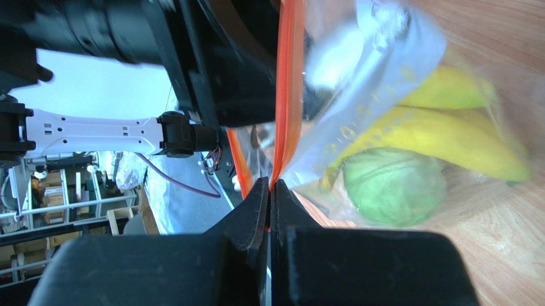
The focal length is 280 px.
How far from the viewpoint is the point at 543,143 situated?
23.0 cm

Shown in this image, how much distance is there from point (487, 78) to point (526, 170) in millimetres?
89

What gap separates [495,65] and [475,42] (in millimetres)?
29

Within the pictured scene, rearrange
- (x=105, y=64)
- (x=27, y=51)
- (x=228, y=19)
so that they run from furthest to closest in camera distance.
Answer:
1. (x=105, y=64)
2. (x=27, y=51)
3. (x=228, y=19)

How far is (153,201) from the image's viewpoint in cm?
101.4

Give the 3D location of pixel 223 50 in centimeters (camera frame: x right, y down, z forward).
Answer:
(-2.5, -5.5, 14.8)

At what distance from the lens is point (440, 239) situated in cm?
3.4

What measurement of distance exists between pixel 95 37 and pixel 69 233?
4.84 m

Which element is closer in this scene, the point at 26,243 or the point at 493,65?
the point at 493,65

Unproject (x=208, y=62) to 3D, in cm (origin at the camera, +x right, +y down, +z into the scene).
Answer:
(-3.3, -4.8, 14.8)

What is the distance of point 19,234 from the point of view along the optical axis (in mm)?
3696

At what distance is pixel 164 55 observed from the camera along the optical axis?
5.90 inches

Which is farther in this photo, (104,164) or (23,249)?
(23,249)

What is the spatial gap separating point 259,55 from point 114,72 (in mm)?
723

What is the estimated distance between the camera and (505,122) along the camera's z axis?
9.72 inches

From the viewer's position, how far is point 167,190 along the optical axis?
901 mm

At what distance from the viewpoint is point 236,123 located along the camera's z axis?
0.19 metres

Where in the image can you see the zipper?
(289,96)
